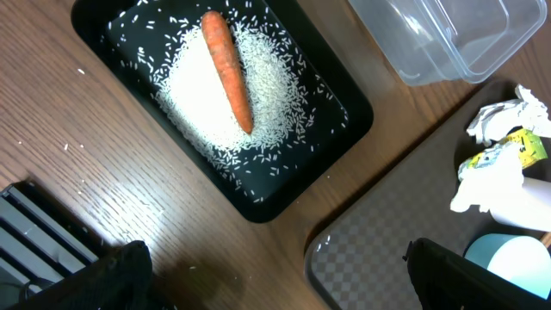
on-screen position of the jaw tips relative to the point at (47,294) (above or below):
Above
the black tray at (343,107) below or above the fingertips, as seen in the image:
Above
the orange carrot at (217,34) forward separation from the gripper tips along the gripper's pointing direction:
23.5 cm
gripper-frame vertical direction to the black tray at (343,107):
Down
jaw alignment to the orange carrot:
Left by 6.1 cm, up by 5.8 cm
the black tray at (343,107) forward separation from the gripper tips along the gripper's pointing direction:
26.4 cm
